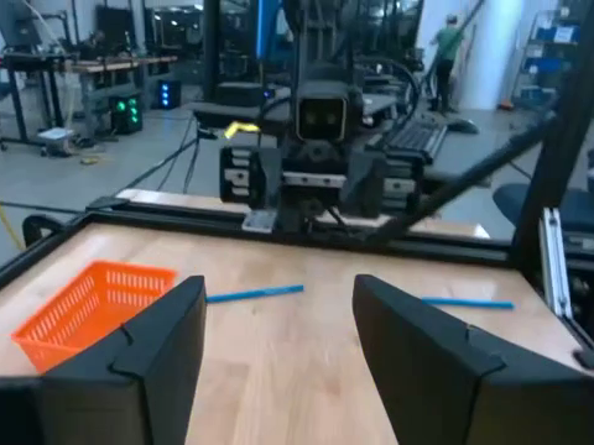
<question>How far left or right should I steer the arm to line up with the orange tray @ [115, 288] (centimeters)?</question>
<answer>left: 17.5 cm</answer>
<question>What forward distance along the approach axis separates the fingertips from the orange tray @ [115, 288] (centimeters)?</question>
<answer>34.4 cm</answer>
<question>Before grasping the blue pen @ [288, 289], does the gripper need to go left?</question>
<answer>no</answer>
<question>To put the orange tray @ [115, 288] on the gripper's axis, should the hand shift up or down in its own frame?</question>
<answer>down</answer>
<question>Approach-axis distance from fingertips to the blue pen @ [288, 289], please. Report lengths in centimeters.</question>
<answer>38.9 cm</answer>
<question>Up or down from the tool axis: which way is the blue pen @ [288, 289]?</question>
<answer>down</answer>
